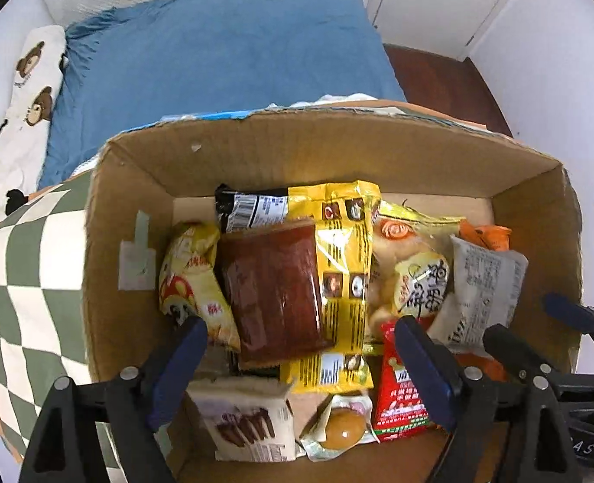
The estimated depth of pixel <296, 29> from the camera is 0.724 m.
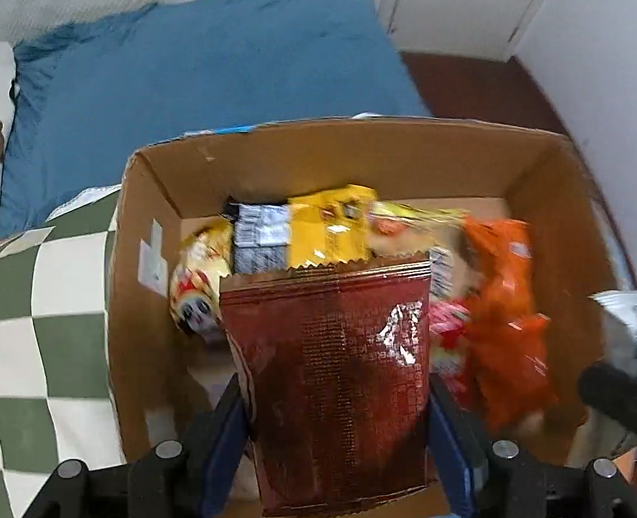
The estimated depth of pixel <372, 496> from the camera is 0.094 m.
